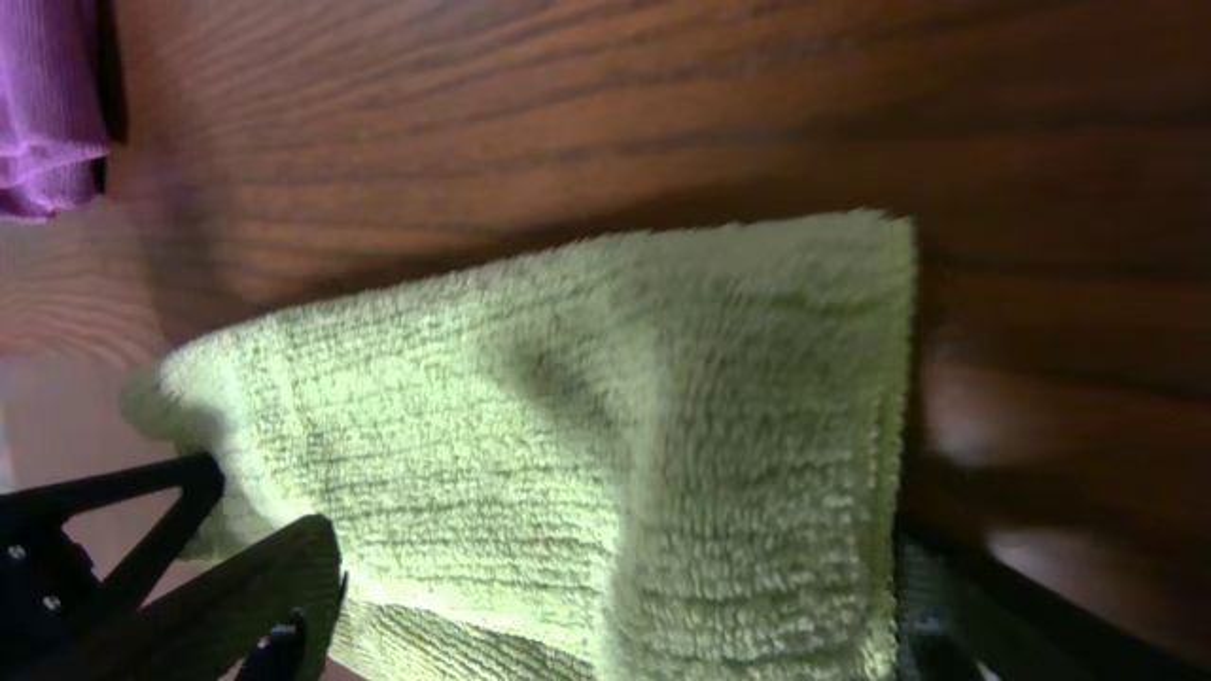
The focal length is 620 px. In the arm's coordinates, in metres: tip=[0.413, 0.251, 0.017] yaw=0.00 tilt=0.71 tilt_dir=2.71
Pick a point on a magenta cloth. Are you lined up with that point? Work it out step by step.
Magenta cloth: pixel (52, 125)
Where the gripper would land, going straight down: (633, 540)
Offset right in the image ≈ -0.313 m
Offset up in the image ≈ 0.101 m
Image right, in the arm's axes = (cos(yaw), sin(yaw)) = (cos(0.00), sin(0.00)) = (1.000, 0.000)
Image up, in the arm's axes = (-sin(yaw), cos(yaw)) = (0.000, 1.000)
Move = offset right × image right + offset up × image up = -0.313 × (1.000, 0.000) + 0.101 × (0.000, 1.000) = (-0.313, 0.101) m
New position = tip + move = (0.413, 0.251) + (-0.313, 0.101) = (0.100, 0.352) m
Length of the move = √((-0.313)² + 0.101²) = 0.329 m
Lined up (within 0.02 m)? 0.329 ≥ 0.02, so no
